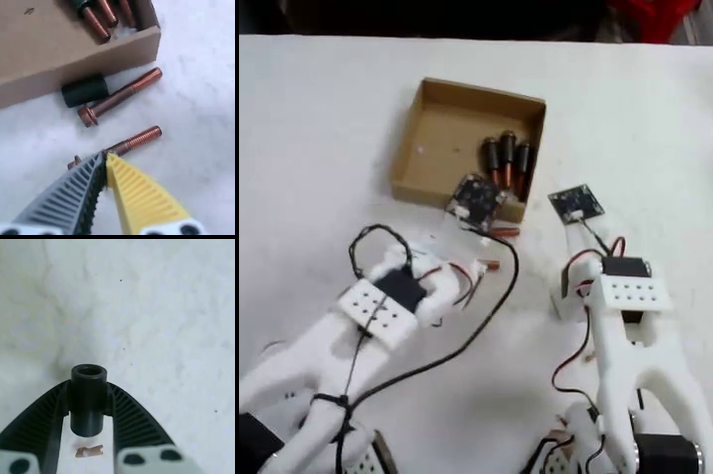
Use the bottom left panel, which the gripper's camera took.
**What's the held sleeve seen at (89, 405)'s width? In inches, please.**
0.7 in.

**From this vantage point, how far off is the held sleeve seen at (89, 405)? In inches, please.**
4.6 in.

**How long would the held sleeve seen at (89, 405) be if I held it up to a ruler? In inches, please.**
1.6 in.

